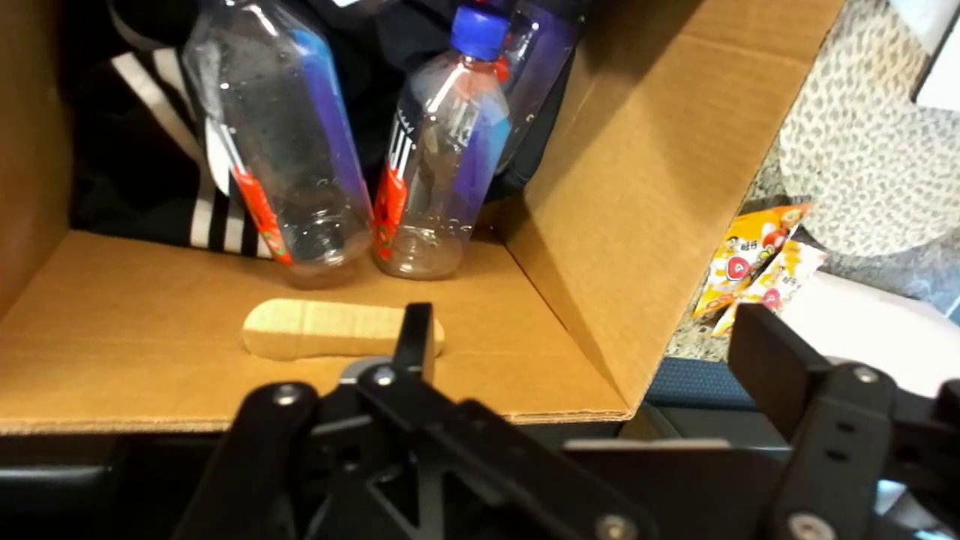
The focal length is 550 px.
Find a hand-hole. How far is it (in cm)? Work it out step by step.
Position in the image: (322, 328)
Endpoints: (322, 301), (322, 356)
Span in pixels = 356 - 301 = 55 px
True span ≈ 2.9 cm
Distance from the camera = focal length * true span / span in pixels = 550 * 2.9 / 55 = 29.0 cm
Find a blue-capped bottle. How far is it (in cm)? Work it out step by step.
Position in the image: (443, 160)
Endpoints: (393, 131), (499, 158)
Span in pixels = sqrt((499 - 393)^2 + (158 - 131)^2) = 109 px
True span ≈ 6.8 cm
Distance from the camera = focal length * true span / span in pixels = 550 * 6.8 / 109 = 34.3 cm
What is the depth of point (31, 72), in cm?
25.6
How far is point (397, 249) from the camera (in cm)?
38.1
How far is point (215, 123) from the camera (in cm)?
26.9
